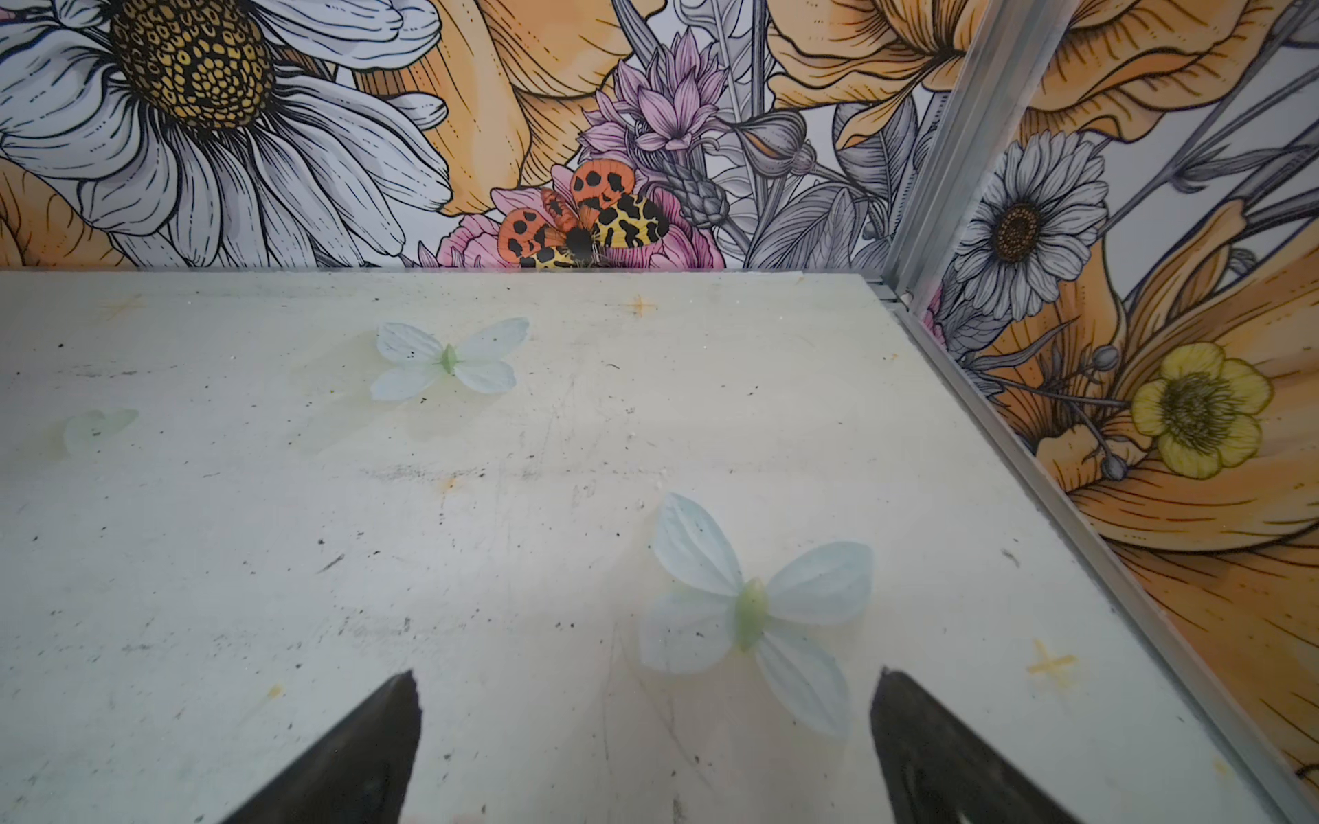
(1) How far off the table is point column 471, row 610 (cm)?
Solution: 0.0 centimetres
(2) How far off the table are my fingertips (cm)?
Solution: 8.8 centimetres
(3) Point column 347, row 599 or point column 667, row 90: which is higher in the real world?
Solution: Point column 667, row 90
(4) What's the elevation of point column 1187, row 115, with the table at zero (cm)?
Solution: 14.0 centimetres
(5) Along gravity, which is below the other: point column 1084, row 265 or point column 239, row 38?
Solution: Point column 1084, row 265
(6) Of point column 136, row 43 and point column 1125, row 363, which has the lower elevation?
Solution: Point column 1125, row 363
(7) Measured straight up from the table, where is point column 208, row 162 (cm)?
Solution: 6.4 centimetres
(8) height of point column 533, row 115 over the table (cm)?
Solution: 9.8 centimetres
